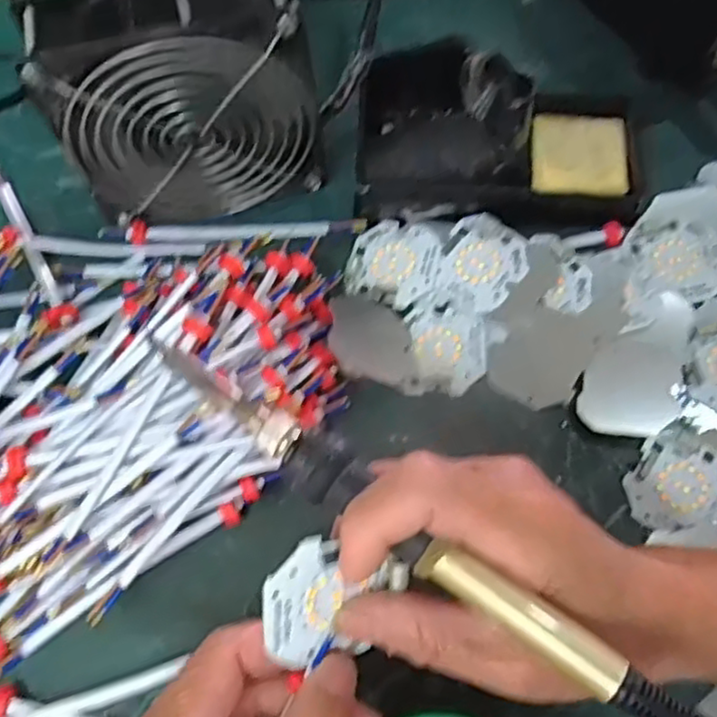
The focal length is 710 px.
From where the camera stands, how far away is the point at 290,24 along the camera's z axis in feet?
0.97

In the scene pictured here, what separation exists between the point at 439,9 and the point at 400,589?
38.2cm

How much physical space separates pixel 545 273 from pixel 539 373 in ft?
0.17

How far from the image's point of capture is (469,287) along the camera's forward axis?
1.178 ft

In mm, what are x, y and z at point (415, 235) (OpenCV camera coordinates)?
(31, -66, 376)

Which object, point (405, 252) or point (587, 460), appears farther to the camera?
point (405, 252)

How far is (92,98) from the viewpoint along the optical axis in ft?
1.01

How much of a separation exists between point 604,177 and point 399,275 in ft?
0.40

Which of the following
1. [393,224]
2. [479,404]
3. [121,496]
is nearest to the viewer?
[121,496]

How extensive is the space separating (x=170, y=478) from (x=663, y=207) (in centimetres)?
28.5

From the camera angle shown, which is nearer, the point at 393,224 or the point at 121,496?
the point at 121,496

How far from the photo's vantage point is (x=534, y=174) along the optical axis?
382mm

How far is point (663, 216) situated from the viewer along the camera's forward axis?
1.213 feet

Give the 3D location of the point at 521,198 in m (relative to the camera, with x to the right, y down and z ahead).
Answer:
(0.088, -0.086, 0.378)

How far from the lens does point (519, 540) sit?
0.20m

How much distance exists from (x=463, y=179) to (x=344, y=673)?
262 mm

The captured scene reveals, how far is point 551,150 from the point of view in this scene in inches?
15.21

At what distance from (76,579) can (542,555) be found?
0.690 ft

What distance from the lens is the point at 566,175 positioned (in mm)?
380

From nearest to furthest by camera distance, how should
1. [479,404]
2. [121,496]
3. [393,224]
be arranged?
[121,496] < [479,404] < [393,224]

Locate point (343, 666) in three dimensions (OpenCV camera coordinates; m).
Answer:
(-0.005, 0.101, 0.231)

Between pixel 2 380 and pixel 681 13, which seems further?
pixel 681 13

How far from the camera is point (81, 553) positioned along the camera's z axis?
0.31 meters
